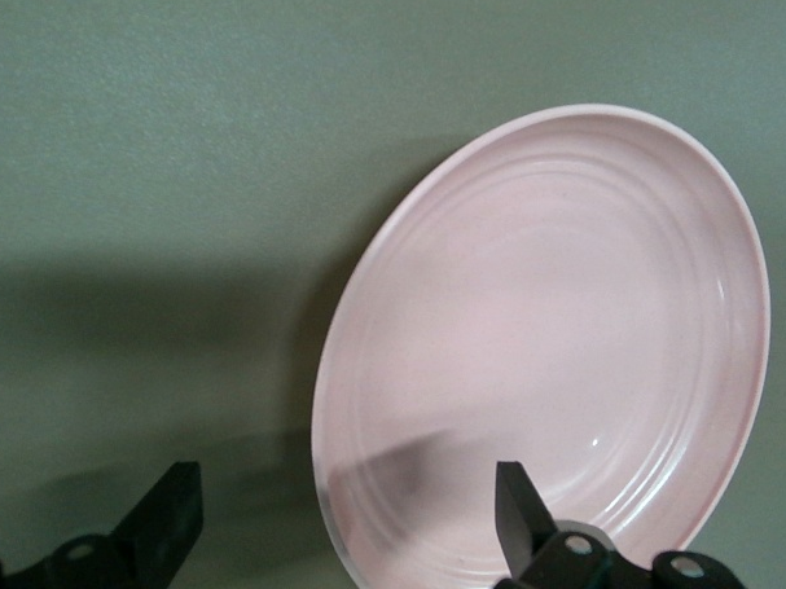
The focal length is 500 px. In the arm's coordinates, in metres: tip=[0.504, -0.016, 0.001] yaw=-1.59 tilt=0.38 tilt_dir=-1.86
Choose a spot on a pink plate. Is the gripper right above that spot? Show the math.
Pink plate: pixel (553, 311)
Going straight down, the gripper lands at: (349, 473)
Gap right in the picture ≈ 0.084 m
Gap up in the picture ≈ 0.045 m
Picture right, in the arm's axes = (cos(yaw), sin(yaw)) = (cos(-1.59), sin(-1.59)) = (-0.019, -1.000)
Picture up, in the arm's axes = (-sin(yaw), cos(yaw)) = (1.000, -0.019)
Move = gap right × picture right + gap up × picture up = 0.084 × (-0.019, -1.000) + 0.045 × (1.000, -0.019) = (0.043, -0.085) m
New position = tip + move = (0.504, -0.016) + (0.043, -0.085) = (0.547, -0.101) m
Distance to move = √(0.043² + (-0.085)²) = 0.095 m
Lined up (within 0.02 m)? 0.095 ≥ 0.02, so no
